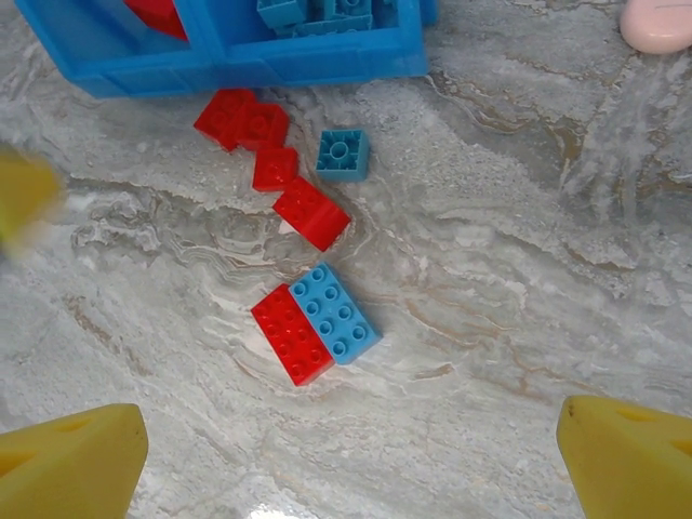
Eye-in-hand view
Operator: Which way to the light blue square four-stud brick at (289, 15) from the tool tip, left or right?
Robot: Left
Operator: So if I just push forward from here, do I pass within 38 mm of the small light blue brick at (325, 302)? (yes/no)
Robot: No
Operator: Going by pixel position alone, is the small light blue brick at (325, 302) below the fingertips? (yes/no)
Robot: No
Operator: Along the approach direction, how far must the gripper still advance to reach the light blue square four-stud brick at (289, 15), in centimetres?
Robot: 29.1 cm
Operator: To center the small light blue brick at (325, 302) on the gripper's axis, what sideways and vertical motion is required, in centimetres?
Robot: 1.5 cm to the left and 7.3 cm down
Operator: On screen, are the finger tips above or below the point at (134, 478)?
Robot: Above
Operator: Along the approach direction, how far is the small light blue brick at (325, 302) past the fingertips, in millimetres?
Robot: 172 mm
